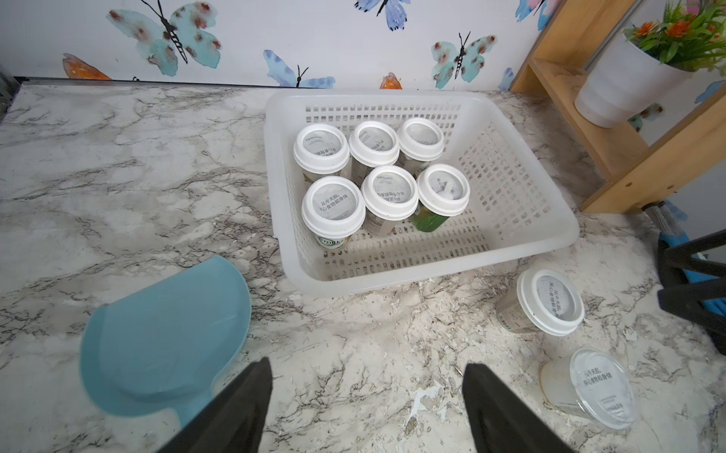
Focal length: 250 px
If this photo is mirrored horizontally, which side of the blue dustpan will the flat-lidded cup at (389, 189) be on, right or left?
Answer: left
If the items were numbered upward starting from the bottom of the picture, which of the flat-lidded cup or the blue dustpan gets the smaller number?
Answer: the blue dustpan
Suppose a hand presses on the camera-view right side of the blue dustpan and shoves it sideways; will the blue dustpan go away from the gripper or toward the gripper?
Answer: away from the gripper
